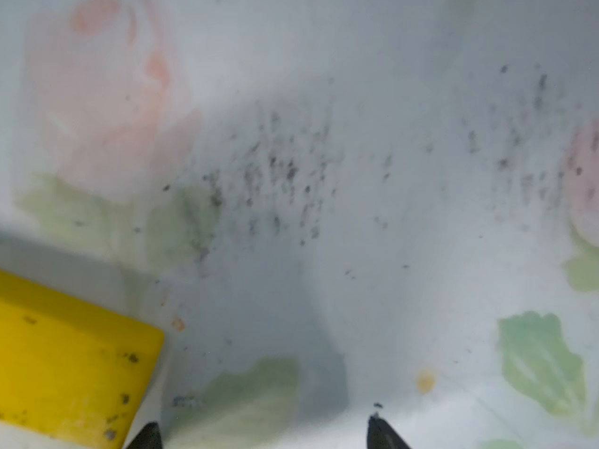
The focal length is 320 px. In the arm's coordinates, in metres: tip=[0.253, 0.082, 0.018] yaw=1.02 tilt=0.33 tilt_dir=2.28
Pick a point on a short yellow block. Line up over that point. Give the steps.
Short yellow block: at (15, 346)
Going straight down, the gripper lands at: (253, 410)
Gap right in the image ≈ -0.058 m
Gap up in the image ≈ 0.031 m
Image right, in the arm's axes = (cos(yaw), sin(yaw)) = (cos(1.02), sin(1.02)) = (0.523, 0.852)
Image up, in the arm's axes = (-sin(yaw), cos(yaw)) = (-0.852, 0.523)
Move = gap right × image right + gap up × image up = -0.058 × (0.523, 0.852) + 0.031 × (-0.852, 0.523) = (-0.057, -0.033) m
New position = tip + move = (0.253, 0.082) + (-0.057, -0.033) = (0.196, 0.049) m
Length of the move = √((-0.057)² + (-0.033)²) = 0.066 m
Lined up before the move (within 0.02 m)? 0.066 ≥ 0.02, so no
